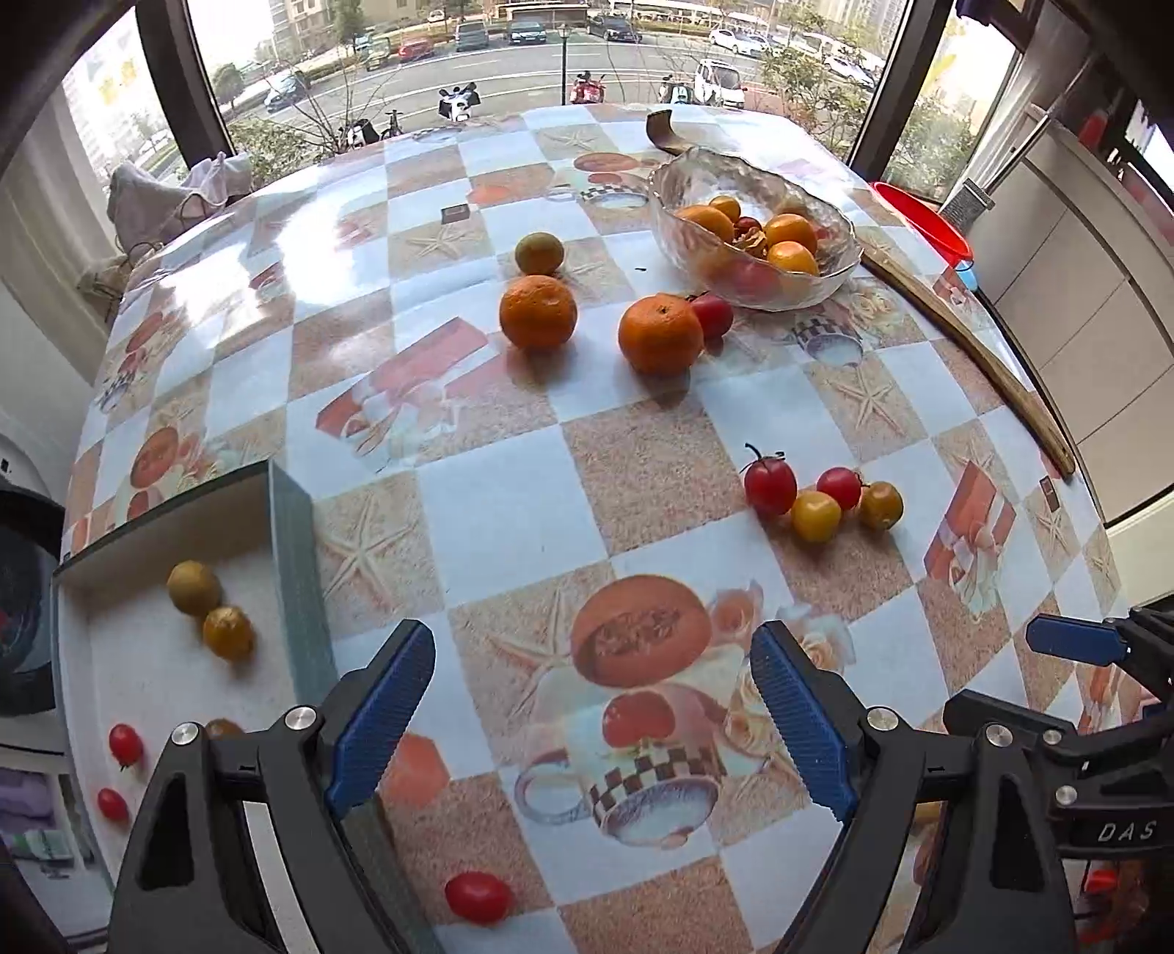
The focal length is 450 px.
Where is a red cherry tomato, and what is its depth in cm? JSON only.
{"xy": [772, 488], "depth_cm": 17.1}
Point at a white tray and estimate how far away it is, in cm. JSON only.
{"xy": [213, 525], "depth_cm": 15.7}
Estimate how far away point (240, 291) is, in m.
0.234
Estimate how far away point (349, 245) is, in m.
0.246
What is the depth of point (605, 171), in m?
0.286
